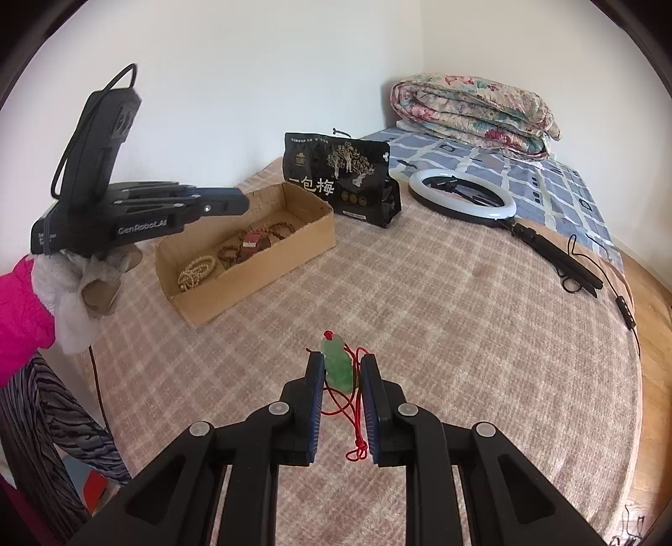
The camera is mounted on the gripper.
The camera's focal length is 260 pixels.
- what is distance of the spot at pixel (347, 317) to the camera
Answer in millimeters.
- 307 millimeters
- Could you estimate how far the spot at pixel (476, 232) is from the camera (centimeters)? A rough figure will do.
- 41 centimeters
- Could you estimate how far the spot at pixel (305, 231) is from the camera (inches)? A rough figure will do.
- 13 inches
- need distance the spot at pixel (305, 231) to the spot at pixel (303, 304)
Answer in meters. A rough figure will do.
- 0.10 meters
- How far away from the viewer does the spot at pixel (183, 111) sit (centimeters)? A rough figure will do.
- 39 centimeters
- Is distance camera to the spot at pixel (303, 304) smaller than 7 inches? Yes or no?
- no
